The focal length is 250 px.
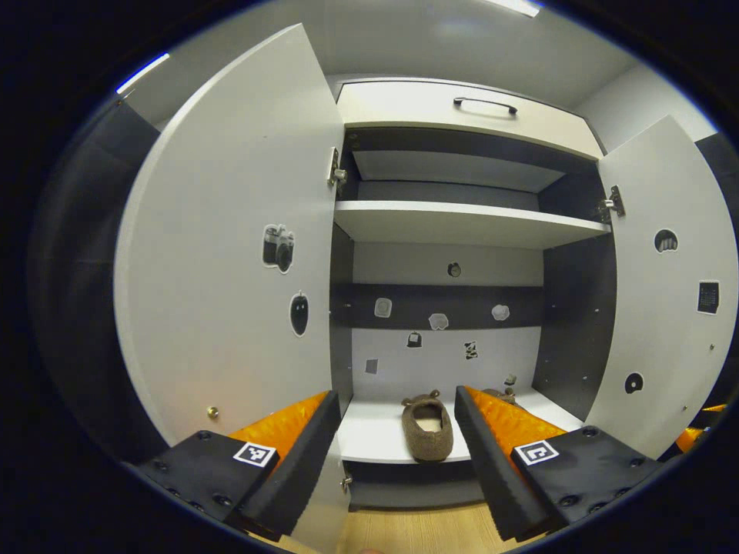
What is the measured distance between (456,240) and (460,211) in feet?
0.657

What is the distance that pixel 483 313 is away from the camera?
1.819ft

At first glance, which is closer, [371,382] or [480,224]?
[480,224]

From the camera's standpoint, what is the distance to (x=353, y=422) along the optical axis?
45.1 centimetres

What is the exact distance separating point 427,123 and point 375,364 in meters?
0.586

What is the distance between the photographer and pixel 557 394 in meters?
0.390

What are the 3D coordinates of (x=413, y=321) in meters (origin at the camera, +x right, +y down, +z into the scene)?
(0.104, 0.119, 0.567)

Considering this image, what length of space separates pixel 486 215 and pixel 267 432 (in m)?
0.380

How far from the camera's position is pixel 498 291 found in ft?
1.818

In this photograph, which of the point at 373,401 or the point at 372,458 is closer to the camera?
the point at 372,458

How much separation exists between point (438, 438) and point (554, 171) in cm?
65.7

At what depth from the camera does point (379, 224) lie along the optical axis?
43.1 centimetres

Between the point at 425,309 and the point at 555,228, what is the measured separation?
0.354m

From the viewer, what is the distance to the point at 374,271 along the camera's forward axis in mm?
580

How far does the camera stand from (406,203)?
13.62 inches

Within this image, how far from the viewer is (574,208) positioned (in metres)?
0.386

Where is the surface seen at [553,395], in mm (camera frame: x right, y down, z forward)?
(436, 332, 406)

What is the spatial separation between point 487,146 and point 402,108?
0.172 meters

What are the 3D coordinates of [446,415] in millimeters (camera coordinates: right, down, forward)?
(133, 291, 370)

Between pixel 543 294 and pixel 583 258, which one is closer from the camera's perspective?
pixel 583 258

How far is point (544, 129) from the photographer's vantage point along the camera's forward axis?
0.293 m
